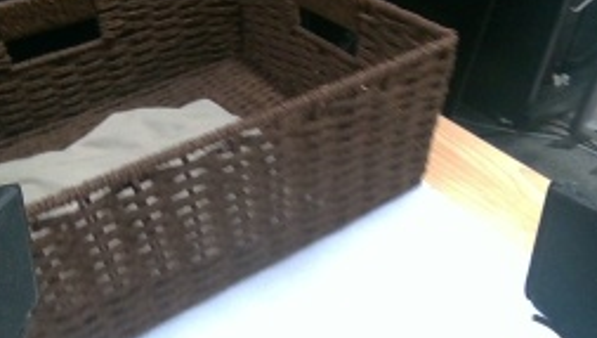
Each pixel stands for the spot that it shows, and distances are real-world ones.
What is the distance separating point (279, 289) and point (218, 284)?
0.133 feet

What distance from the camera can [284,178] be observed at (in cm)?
30.1

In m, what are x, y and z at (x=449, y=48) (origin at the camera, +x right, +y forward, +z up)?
(0.090, 0.330, 0.072)

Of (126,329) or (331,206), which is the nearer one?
(126,329)

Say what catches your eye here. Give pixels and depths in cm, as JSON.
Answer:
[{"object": "cloth", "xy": [126, 135], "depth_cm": 41.5}, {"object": "basket", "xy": [253, 192], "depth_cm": 29.0}]

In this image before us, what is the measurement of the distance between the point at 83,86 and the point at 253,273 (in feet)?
0.843

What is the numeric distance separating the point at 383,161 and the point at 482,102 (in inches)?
51.21

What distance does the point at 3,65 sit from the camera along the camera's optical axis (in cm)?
40.7

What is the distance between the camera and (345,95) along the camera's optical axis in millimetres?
297

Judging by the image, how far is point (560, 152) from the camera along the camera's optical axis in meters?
1.552

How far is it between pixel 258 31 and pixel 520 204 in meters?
0.284

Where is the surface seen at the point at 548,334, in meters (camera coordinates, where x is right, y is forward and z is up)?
(0.145, 0.308, -0.097)

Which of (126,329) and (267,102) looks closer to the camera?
(126,329)

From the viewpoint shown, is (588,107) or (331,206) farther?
(588,107)

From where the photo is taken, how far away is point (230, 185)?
27.7 centimetres

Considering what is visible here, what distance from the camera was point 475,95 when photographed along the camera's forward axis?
1553 millimetres

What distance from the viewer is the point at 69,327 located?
256 millimetres

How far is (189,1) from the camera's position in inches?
19.11
